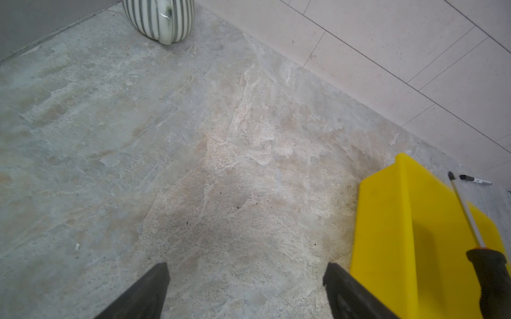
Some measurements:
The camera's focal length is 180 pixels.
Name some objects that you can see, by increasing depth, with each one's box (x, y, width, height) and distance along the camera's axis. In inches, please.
- striped ceramic vase: [122, 0, 72, 44], 9.7 in
- yellow plastic bin: [350, 153, 155, 166], 11.3 in

